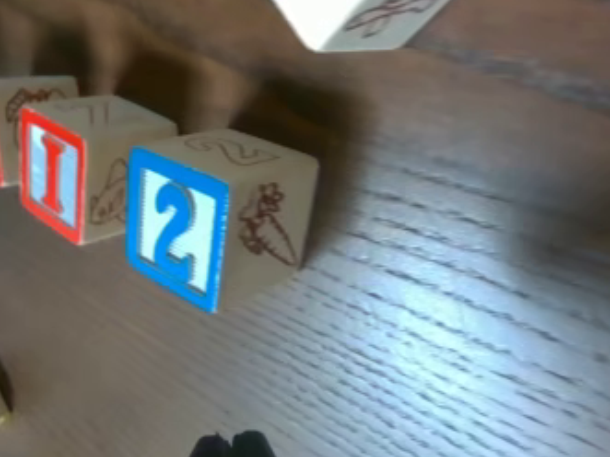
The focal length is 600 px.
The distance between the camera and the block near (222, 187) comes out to 0.109 m.
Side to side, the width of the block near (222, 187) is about 0.039 m.
